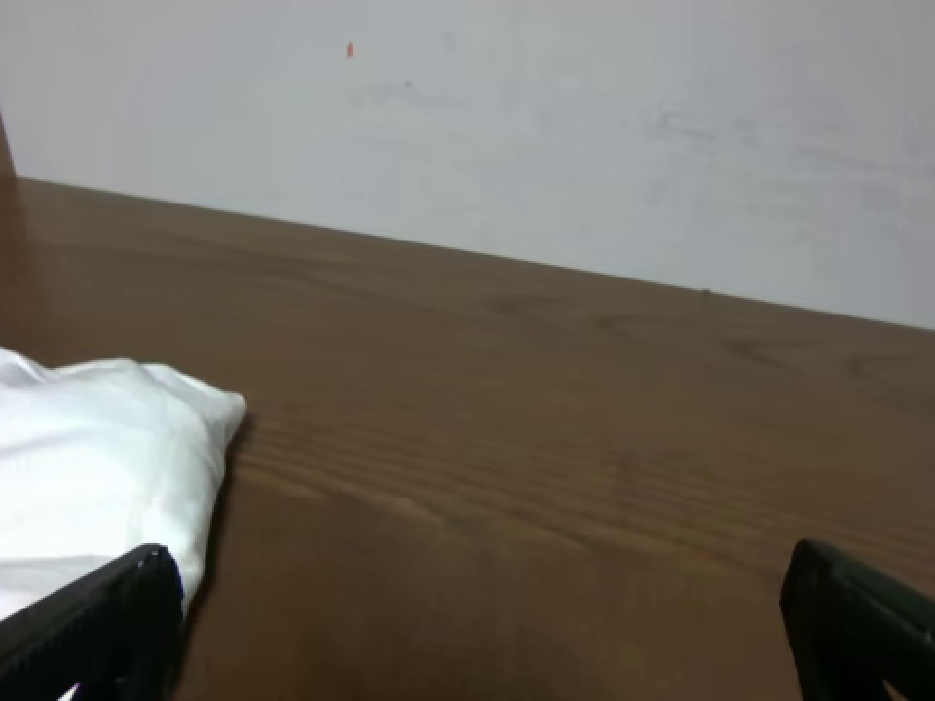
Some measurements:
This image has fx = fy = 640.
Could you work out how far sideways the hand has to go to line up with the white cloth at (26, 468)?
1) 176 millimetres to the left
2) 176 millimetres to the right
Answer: 1)
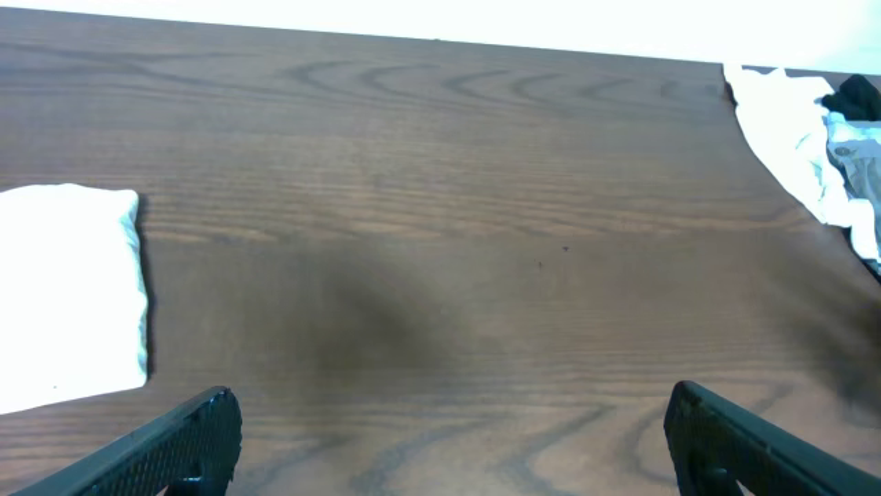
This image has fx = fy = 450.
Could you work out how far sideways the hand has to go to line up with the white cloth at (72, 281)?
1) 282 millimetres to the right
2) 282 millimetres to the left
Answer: 2)
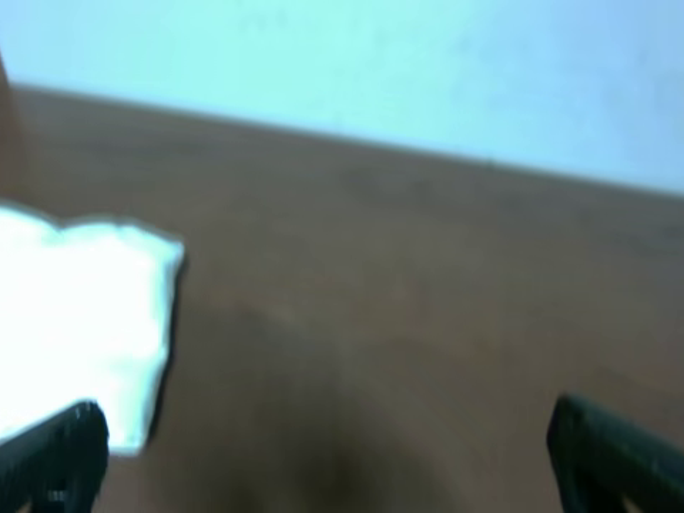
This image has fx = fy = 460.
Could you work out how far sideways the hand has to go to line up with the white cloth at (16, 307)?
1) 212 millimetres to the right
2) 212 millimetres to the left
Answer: 2)
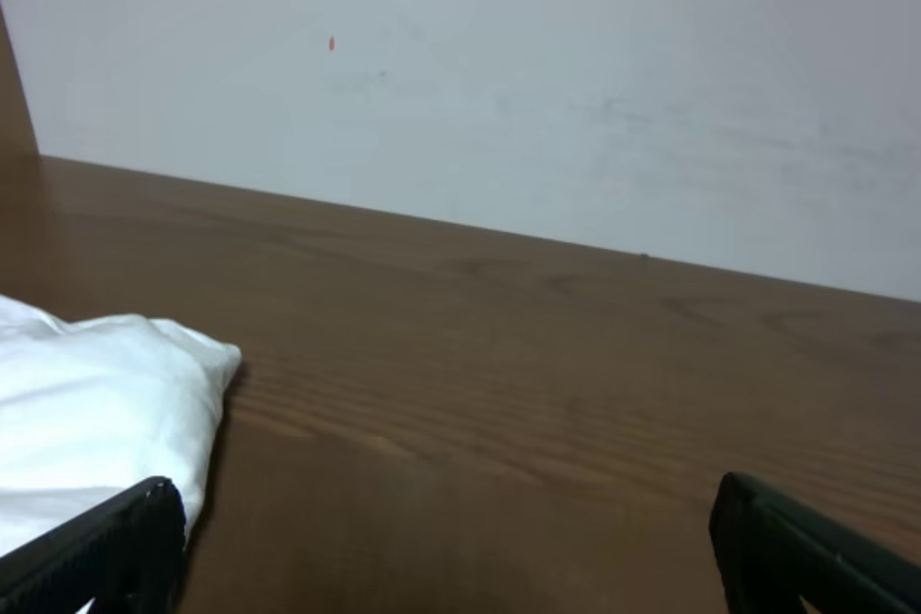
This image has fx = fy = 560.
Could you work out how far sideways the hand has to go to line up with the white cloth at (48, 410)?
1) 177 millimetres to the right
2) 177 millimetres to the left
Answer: 2)
